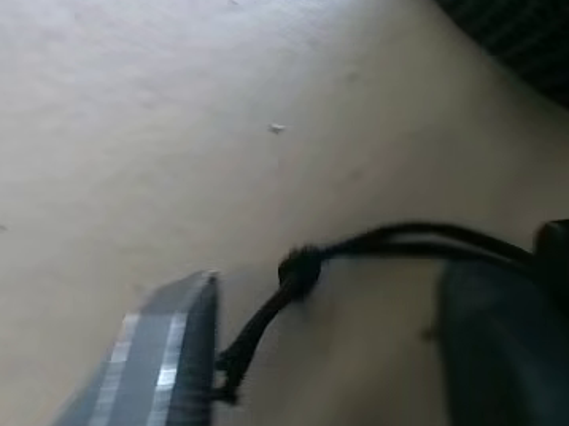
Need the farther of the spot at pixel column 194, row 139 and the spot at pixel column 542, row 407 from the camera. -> The spot at pixel column 194, row 139
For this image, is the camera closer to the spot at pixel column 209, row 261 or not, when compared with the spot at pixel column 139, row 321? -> No
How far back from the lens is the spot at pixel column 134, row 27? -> 133 mm
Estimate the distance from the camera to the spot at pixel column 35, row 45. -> 132 mm
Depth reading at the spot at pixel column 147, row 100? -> 124 mm
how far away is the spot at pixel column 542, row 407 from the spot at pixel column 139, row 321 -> 46 mm
